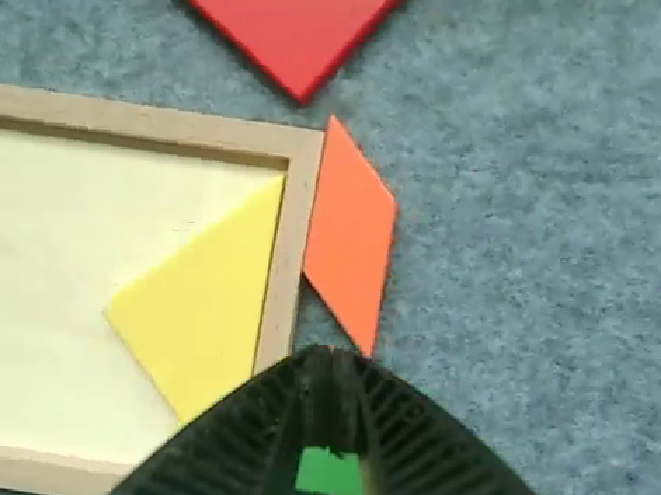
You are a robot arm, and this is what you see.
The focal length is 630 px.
Q1. How far off is point (104, 118) from whoever took this picture in centimetres? Just the number.
A1. 20.7

Q2. What is the distance between the camera and point (486, 240) in centimetres? Just the number.
A2. 19.6

Q3. How far off is point (532, 471) from whoever took this picture in centimetres? Just the number.
A3. 19.4

Q4. What's the distance to point (233, 223) from the camera position in centimetres? Just the number.
A4. 20.2

Q5. Q: distance between point (104, 118) and point (233, 223) in centimetres? Just the number.
A5. 5.3

Q6. Pick the farther one: point (340, 365) or point (656, 376).
A6. point (656, 376)

Q7. Depth of point (153, 181) from the viewer in centimetres? Just the number.
A7. 20.5

